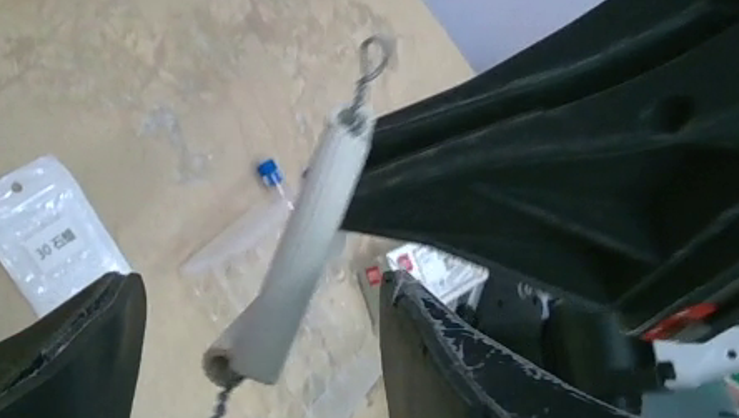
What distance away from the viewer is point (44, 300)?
35.5 cm

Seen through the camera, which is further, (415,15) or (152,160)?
(415,15)

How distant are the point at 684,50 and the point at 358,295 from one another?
396mm

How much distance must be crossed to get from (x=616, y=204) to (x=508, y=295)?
0.450 m

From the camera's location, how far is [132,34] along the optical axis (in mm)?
441

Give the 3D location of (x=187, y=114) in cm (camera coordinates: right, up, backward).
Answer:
(-12.0, 6.2, -45.6)

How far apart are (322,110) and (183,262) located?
0.603ft

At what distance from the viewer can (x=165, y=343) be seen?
40.3cm

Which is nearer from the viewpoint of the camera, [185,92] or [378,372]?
[185,92]

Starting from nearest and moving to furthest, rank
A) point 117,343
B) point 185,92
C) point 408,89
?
point 117,343
point 185,92
point 408,89

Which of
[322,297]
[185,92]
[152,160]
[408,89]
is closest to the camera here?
[152,160]

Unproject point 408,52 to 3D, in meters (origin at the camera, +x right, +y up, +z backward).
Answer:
(0.035, 0.146, -0.666)

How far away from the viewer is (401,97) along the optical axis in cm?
63.7

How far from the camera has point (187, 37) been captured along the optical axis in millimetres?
473

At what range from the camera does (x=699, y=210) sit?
6.38 inches

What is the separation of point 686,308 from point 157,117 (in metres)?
0.344

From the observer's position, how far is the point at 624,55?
154mm

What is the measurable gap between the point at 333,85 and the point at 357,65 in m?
0.042

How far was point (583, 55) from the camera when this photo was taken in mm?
158

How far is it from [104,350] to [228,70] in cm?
40.5

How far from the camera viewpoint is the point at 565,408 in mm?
82

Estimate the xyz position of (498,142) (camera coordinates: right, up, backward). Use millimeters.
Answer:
(28, 15, -159)

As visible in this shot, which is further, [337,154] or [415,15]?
[415,15]
